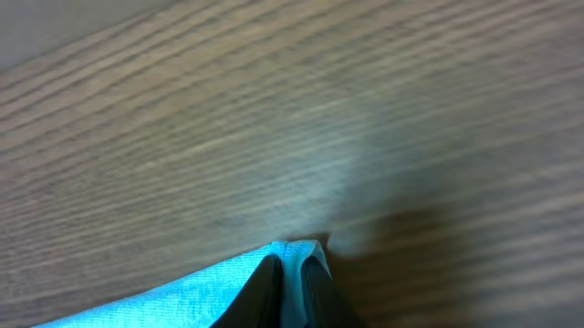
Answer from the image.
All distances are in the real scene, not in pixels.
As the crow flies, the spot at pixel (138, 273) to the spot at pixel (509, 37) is 172 mm.
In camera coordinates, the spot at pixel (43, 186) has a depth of 141 mm.
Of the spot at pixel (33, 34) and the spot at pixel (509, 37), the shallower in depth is the spot at pixel (509, 37).
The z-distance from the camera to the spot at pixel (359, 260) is 104 mm.
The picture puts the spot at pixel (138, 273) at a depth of 121 mm.
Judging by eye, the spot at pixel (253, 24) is 136 mm from the camera.
